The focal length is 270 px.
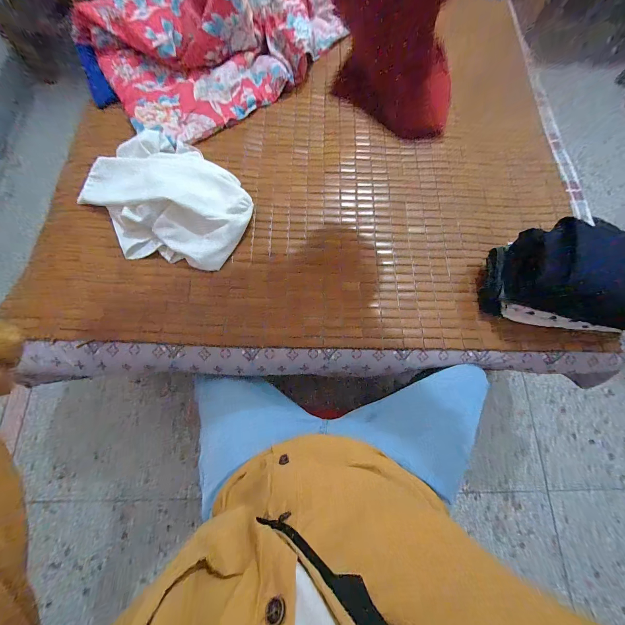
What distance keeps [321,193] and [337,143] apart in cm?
17.6

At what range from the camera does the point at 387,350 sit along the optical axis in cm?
56.3

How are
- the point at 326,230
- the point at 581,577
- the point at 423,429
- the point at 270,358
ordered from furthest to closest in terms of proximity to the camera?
the point at 581,577 > the point at 326,230 > the point at 270,358 > the point at 423,429

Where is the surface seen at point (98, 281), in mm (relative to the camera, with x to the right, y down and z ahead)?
(-471, -68, 597)

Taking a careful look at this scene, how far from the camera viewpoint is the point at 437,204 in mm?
682

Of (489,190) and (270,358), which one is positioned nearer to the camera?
(270,358)

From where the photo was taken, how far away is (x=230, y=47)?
2.379 feet

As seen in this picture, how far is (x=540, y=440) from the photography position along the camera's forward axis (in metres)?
0.948

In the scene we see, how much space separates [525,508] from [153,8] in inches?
70.99

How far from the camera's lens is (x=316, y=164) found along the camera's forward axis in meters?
0.726

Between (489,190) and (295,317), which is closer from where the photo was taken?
(295,317)

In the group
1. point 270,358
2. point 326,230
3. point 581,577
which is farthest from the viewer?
point 581,577

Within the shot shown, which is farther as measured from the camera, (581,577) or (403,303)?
(581,577)

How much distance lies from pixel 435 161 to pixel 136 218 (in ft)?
2.435

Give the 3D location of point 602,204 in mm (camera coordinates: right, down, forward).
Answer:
(1602, -597, 1506)

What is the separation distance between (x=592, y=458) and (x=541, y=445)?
0.176 m

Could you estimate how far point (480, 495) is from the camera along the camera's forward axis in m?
0.890

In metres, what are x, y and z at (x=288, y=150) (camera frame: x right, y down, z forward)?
(-0.066, -0.444, 0.745)

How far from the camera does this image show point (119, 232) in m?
0.625

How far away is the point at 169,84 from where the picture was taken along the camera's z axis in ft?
2.452

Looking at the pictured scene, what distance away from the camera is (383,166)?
0.716 metres

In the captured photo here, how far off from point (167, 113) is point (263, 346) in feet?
2.170

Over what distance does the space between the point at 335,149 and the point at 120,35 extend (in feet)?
2.018
